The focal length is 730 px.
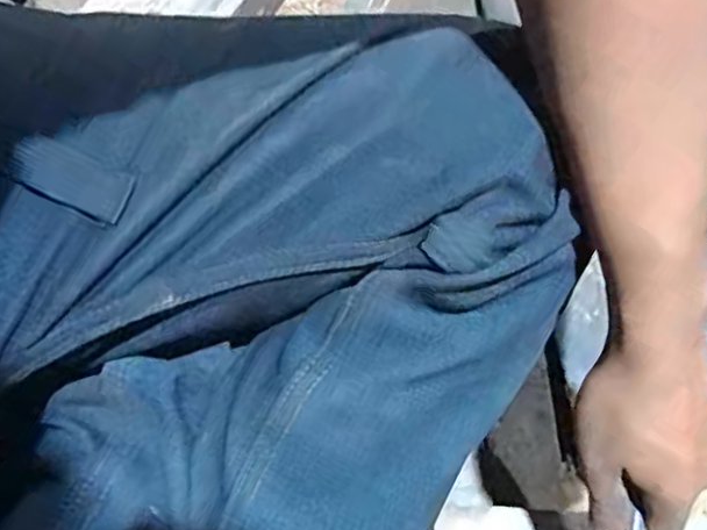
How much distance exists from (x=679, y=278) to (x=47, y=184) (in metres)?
0.301

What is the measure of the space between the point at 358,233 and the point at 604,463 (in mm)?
170

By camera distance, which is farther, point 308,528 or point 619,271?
point 308,528

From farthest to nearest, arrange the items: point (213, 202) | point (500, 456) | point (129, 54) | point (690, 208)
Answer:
point (500, 456) > point (129, 54) > point (213, 202) > point (690, 208)

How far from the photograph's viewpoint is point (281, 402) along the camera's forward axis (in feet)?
1.251

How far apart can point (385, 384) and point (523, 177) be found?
0.402 feet

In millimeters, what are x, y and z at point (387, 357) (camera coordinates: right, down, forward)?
(17, 46, 362)

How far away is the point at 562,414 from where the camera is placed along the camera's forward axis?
55.4cm

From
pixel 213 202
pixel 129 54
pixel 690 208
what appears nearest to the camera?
pixel 690 208

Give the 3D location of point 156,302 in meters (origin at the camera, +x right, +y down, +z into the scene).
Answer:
(-0.095, 0.020, 0.372)

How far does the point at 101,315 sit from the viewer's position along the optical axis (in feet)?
1.222

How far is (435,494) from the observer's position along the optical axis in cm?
42.0

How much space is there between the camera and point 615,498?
0.364 meters

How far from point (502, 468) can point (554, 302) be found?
204 millimetres

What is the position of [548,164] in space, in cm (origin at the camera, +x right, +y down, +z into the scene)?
(8.7, -4.4, 32.8)

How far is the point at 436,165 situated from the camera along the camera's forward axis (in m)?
0.340

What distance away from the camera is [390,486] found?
0.394 m

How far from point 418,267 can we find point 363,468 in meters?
0.119

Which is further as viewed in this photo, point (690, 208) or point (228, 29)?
point (228, 29)

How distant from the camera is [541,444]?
54.4 centimetres

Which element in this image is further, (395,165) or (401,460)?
(401,460)

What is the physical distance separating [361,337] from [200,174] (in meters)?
0.108

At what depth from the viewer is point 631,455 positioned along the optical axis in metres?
0.347
